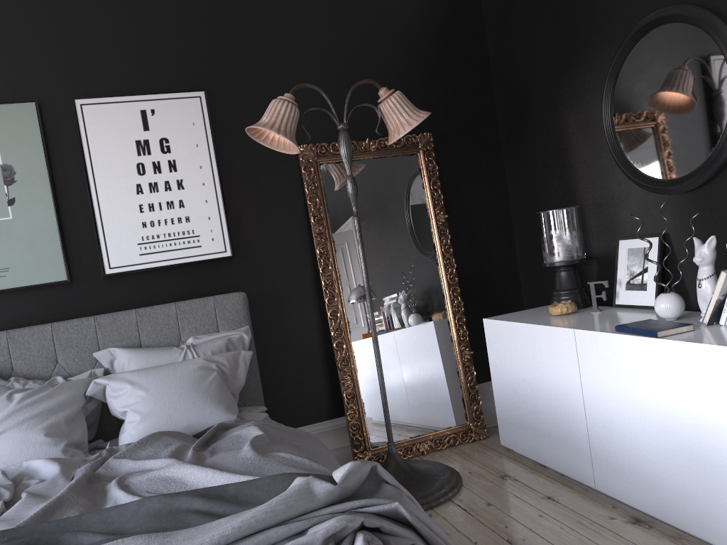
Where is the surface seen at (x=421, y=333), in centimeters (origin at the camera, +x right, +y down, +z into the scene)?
(40, 34, 436)

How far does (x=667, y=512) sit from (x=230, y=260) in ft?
9.22

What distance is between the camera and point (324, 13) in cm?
427

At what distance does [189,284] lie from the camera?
3999 millimetres

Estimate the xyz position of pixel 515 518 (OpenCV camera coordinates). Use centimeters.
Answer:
(76, 117, 315)

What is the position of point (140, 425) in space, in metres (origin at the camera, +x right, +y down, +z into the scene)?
(-1.12, 0.70, 3.15)

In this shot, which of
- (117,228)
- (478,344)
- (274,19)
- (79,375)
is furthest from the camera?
(478,344)

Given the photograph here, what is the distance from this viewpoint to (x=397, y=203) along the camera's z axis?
173 inches

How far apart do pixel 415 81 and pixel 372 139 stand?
547 millimetres

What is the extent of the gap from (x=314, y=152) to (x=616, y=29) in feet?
6.37

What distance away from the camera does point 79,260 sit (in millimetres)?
3790

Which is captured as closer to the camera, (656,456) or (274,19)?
(656,456)

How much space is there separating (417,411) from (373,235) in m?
1.25

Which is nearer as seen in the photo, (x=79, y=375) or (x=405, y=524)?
(x=405, y=524)

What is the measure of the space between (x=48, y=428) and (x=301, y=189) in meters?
2.10

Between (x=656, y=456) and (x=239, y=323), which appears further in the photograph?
(x=239, y=323)

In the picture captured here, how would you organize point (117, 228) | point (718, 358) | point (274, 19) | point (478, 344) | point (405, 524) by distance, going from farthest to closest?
point (478, 344), point (274, 19), point (117, 228), point (718, 358), point (405, 524)

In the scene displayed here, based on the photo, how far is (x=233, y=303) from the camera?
3.93 metres

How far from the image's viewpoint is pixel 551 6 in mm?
3935

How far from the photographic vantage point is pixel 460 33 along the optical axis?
4.60 meters

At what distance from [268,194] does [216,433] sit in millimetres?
1720

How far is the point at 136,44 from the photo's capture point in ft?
12.8

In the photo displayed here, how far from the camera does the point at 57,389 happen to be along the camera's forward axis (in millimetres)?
3260
